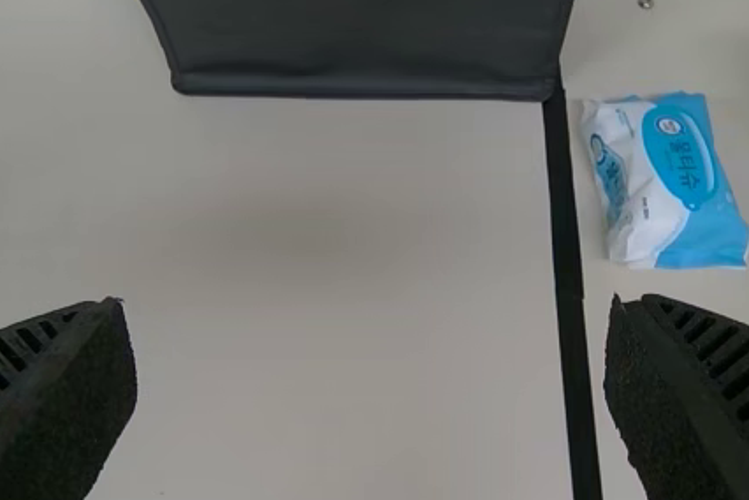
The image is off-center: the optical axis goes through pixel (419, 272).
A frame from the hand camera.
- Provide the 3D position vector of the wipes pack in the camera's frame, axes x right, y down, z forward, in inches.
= 6.3, -2.3, 17.4
